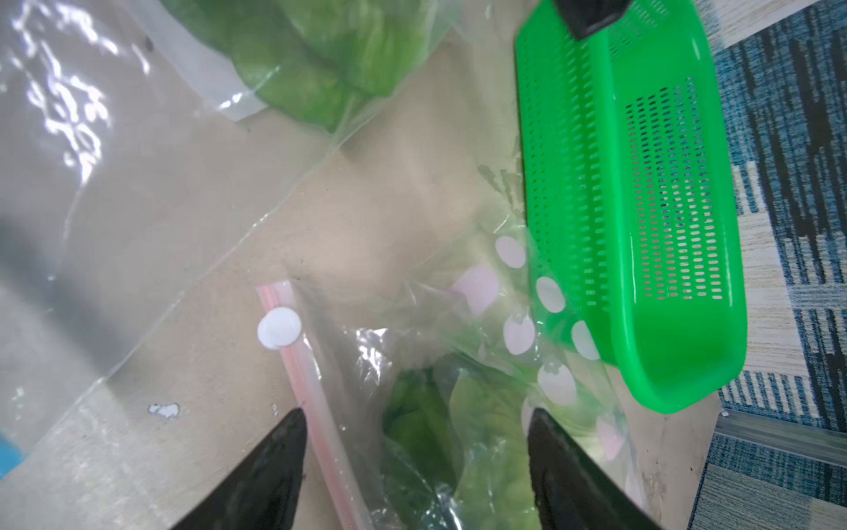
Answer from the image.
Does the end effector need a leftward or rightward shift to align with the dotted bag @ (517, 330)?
Right.
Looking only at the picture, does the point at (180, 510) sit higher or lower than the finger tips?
Lower.
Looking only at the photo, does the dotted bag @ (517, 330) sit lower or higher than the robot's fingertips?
Higher.
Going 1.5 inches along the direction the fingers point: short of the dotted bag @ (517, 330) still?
Yep.
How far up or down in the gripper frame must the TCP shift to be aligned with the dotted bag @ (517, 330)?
Down: 1.2 inches.
